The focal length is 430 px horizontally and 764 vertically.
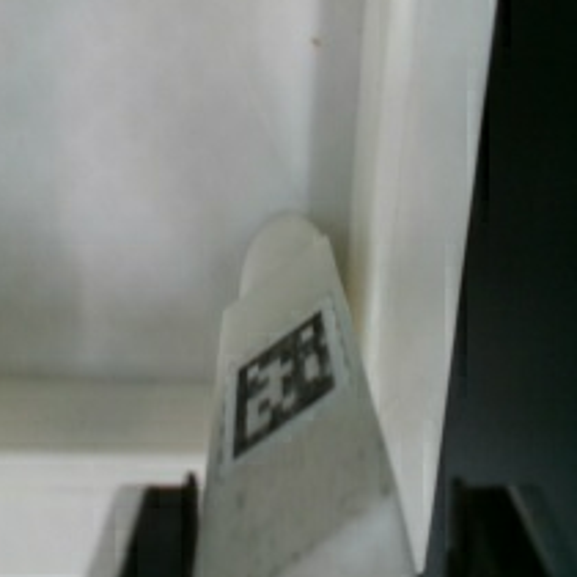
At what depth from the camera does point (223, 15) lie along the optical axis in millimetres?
125

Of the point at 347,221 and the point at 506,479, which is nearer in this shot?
the point at 347,221

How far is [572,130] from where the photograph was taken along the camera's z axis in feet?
0.470

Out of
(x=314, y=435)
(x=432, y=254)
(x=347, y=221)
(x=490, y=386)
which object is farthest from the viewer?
(x=490, y=386)

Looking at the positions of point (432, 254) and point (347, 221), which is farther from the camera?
point (347, 221)

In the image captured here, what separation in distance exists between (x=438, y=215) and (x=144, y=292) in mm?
90

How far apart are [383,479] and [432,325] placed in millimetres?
68

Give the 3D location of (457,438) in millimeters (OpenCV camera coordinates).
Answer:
(64, 32, 164)

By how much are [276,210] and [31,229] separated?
74 millimetres

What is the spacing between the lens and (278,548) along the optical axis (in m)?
0.062

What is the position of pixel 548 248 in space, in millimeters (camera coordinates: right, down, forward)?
(91, -8, 151)

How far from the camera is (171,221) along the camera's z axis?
0.136 meters

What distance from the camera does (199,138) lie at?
131 millimetres

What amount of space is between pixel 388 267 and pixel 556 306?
80 millimetres

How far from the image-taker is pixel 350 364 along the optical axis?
3.17 inches

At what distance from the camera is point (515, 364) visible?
0.160 m

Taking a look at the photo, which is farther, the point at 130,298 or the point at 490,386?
the point at 490,386

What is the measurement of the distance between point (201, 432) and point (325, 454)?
2.83 inches

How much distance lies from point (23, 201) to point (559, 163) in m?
0.171

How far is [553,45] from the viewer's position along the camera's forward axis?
13.7cm

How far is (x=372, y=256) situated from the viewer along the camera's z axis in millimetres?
116

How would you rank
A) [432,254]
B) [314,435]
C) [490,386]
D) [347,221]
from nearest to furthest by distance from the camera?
[314,435]
[432,254]
[347,221]
[490,386]

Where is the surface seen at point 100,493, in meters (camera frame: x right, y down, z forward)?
(-0.053, 0.033, 0.125)
